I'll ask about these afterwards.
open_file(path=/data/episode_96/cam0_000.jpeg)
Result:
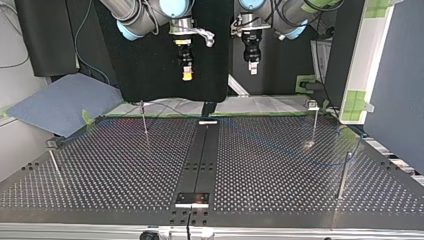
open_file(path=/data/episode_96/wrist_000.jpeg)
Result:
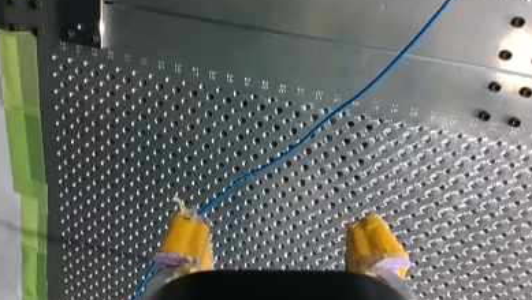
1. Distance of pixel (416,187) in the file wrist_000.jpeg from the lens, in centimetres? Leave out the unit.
45.2
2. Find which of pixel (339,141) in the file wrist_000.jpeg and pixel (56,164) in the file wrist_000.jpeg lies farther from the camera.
pixel (56,164) in the file wrist_000.jpeg
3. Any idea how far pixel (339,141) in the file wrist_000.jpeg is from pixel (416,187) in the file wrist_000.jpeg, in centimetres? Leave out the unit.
9.9
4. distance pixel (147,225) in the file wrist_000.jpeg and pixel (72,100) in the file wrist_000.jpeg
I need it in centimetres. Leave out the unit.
18.1
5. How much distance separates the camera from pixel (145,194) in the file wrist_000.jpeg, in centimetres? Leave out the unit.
52.7
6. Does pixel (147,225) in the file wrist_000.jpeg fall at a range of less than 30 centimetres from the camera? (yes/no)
No.
